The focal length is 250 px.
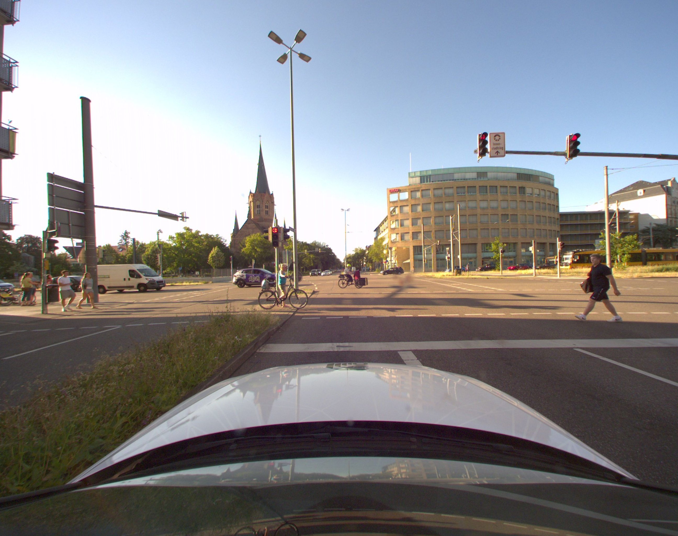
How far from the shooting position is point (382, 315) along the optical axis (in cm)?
769

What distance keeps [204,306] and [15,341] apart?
530cm

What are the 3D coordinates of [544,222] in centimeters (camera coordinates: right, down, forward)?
(5284, -1136, 6667)

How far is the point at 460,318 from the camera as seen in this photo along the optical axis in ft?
23.2

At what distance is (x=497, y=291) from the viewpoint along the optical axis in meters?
13.3

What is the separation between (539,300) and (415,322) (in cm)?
688

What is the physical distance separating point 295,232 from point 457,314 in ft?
32.2

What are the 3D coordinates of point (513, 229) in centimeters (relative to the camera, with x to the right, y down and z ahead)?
(4261, -919, 6352)

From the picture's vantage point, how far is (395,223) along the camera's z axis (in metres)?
67.0

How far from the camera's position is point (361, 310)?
28.4 ft

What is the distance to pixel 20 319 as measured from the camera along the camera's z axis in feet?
31.8

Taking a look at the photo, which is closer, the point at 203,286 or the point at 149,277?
the point at 149,277

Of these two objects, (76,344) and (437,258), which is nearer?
(76,344)

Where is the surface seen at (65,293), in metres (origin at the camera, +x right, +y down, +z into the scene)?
(-12.55, 1.19, 11.45)

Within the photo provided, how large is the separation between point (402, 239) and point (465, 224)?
15.5 m

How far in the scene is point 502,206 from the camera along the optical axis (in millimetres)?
62928

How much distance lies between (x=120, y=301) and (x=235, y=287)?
7915mm

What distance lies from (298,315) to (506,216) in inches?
2784

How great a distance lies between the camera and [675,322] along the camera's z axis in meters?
6.31

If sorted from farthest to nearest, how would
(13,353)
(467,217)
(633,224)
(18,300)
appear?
(633,224)
(467,217)
(18,300)
(13,353)

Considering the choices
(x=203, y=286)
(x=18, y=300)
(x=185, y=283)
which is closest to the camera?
(x=18, y=300)

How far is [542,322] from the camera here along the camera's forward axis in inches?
252

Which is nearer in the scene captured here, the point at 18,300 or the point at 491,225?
the point at 18,300
